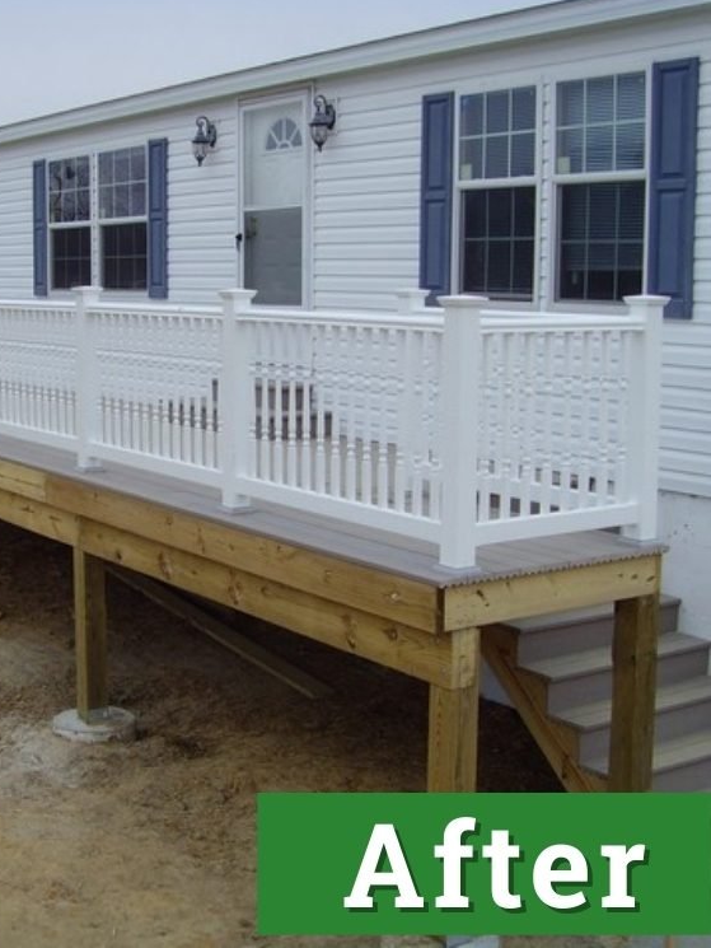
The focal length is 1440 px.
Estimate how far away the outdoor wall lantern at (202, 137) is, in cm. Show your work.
Edges: (208, 117), (198, 166)
Real span ~ 35.8 cm
Span in pixels = sqrt((208 - 198)**2 + (166 - 117)**2) = 50 px
Distance from the camera = focal length * real span / span in pixels = 1440 * 35.8 / 50 = 1031.0 cm
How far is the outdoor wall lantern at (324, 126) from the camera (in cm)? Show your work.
Edges: (327, 98), (317, 151)
Real span ~ 34.1 cm
Span in pixels = sqrt((327 - 317)**2 + (151 - 98)**2) = 54 px
Distance from the camera = focal length * real span / span in pixels = 1440 * 34.1 / 54 = 909.3 cm
